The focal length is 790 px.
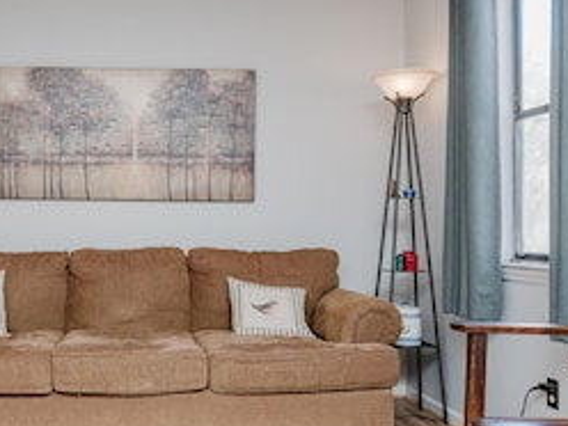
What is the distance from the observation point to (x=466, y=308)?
12.2 feet

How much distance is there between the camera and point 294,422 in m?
3.55

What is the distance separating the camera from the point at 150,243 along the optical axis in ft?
15.2

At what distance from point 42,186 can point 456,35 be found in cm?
234

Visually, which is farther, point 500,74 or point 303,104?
point 303,104

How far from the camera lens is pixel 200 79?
472 cm

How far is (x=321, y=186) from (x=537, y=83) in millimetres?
1470

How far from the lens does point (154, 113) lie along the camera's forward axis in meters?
4.64

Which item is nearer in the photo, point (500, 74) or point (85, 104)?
point (500, 74)

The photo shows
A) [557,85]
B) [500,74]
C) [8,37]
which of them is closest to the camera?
[557,85]

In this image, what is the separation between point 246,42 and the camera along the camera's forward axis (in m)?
4.81

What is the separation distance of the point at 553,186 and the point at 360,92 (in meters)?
2.07

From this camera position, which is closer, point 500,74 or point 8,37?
point 500,74

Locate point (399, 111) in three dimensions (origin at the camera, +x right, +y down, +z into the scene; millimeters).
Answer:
(604, -549, 4574)

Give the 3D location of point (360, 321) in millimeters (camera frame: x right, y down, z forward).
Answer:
(338, 505, 3756)

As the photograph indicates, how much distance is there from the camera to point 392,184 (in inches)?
187

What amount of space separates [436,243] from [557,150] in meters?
1.71

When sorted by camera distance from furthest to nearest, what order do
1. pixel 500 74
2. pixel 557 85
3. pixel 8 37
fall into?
1. pixel 8 37
2. pixel 500 74
3. pixel 557 85

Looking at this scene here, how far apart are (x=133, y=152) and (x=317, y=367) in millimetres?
1798

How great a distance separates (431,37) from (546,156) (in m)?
1.21

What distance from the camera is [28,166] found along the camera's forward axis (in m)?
4.49

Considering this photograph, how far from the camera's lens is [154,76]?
466 cm

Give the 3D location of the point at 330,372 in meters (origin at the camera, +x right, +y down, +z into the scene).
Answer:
(0.20, 0.71, 3.56)
